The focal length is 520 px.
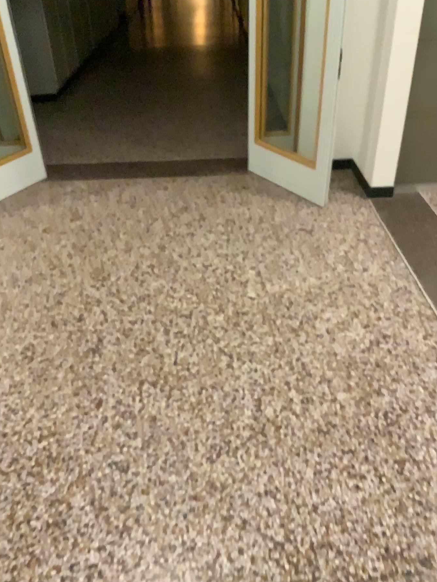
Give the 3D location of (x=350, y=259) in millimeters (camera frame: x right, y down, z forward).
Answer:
(820, -198, 3238)

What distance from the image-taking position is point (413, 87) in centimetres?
357

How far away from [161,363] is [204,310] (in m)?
0.46

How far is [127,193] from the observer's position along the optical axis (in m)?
4.15

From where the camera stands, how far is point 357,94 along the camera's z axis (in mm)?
4044

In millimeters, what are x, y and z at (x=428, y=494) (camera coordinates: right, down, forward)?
(772, 749, 1927)

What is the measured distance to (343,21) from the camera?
3.58 m

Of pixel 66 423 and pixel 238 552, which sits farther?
pixel 66 423

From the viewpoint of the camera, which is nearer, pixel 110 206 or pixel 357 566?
pixel 357 566

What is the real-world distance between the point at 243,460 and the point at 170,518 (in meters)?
0.36

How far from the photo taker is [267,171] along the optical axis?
422cm

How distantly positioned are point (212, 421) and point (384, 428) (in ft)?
2.36

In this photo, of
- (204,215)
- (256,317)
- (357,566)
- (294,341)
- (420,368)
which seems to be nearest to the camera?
(357,566)

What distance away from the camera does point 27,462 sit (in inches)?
82.7

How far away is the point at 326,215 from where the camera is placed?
3.72m

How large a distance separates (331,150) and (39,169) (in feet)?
7.77

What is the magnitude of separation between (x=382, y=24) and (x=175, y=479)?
3.35 m

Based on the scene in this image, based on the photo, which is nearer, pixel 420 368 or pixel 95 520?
pixel 95 520

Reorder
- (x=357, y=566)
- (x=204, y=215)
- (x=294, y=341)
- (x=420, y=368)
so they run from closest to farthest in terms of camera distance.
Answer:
(x=357, y=566) → (x=420, y=368) → (x=294, y=341) → (x=204, y=215)

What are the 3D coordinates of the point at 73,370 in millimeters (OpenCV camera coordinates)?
(-693, 382, 2518)

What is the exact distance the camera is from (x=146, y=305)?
9.60 ft

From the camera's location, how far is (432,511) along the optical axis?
187 cm

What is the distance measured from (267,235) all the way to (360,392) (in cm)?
148
